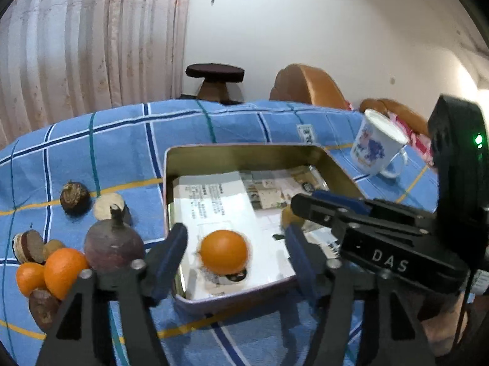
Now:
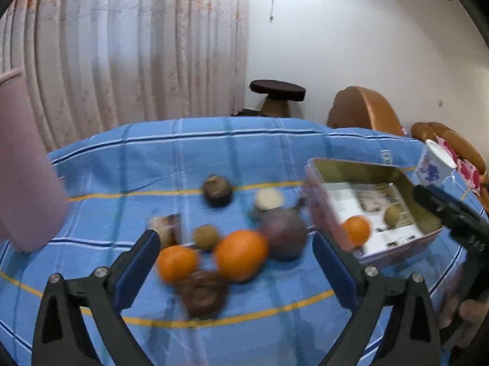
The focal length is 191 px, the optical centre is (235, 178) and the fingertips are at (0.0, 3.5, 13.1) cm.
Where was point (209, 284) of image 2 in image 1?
[44, 303]
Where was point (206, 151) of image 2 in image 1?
[67, 156]
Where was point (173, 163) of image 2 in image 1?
[44, 173]
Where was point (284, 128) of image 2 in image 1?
[153, 113]
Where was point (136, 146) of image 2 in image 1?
[19, 160]
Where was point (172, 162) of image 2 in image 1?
[44, 172]
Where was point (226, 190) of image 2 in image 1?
[78, 198]
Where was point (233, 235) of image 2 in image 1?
[56, 255]
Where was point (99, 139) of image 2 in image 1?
out of view
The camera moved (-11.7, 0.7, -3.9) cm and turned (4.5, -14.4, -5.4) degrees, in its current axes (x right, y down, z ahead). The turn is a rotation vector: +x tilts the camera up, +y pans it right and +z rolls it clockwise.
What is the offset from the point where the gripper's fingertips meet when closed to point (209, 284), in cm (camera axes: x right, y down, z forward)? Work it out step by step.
Match in image 1: (44, 303)
Lens distortion: too large to triangulate
Estimated depth ≈ 12.6 cm
Right of the camera ≈ -1.9 cm
Down from the camera ≈ 8.0 cm
Offset = (right, down, depth) − fingertips = (-1.9, 8.0, 12.6) − (0.0, 3.5, 13.1) = (-1.9, 4.5, -0.5) cm
Would closing now pinch that exact spot? no
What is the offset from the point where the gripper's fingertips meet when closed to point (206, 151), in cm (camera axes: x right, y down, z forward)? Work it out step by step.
Match in image 1: (67, 156)
Lens distortion: too large to triangulate
Estimated depth ≈ 25.6 cm
Right of the camera = (x − centre x) × depth / focal length = (206 − 235) × 25.6 / 191 = -3.9 cm
Down from the camera = (y − centre y) × depth / focal length = (151 − 178) × 25.6 / 191 = -3.6 cm
Offset = (right, down, depth) − fingertips = (-3.9, -3.6, 25.6) − (0.0, 3.5, 13.1) = (-3.9, -7.1, 12.5) cm
Would closing now pinch that exact spot? no
